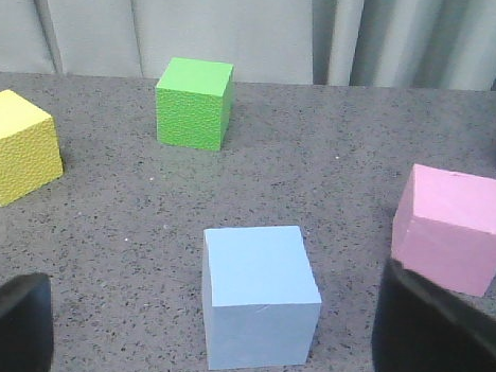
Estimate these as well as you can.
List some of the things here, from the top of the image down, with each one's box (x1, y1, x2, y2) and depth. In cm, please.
- green cube: [156, 57, 233, 150], 45.5 cm
- light blue cube: [202, 226, 321, 370], 28.1 cm

